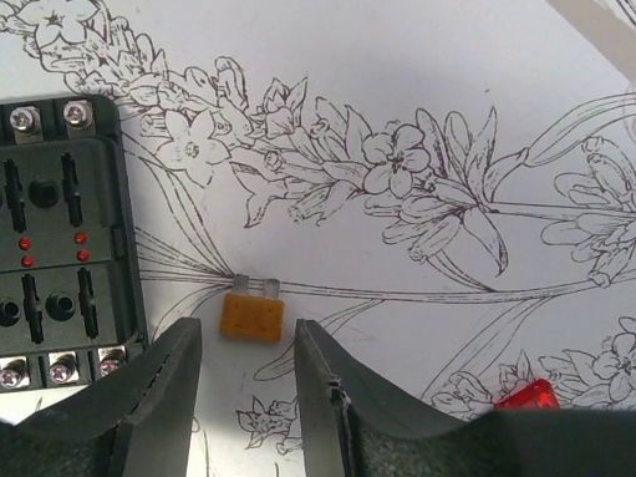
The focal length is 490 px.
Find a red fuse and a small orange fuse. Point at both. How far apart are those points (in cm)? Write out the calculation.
Red fuse: at (538, 396), depth ≈ 15.5 cm
Small orange fuse: at (249, 318), depth ≈ 15.0 cm
Gap in the image plane ≈ 9.6 cm
Depth gap = 15.5 - 15.0 = 0.5 cm
Straight-line distance = √(gap in the image plane² + depth gap²) = √(9.6² + 0.5²) = 9.6 cm
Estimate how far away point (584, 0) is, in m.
0.143
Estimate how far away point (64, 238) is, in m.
0.129
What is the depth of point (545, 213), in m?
0.151
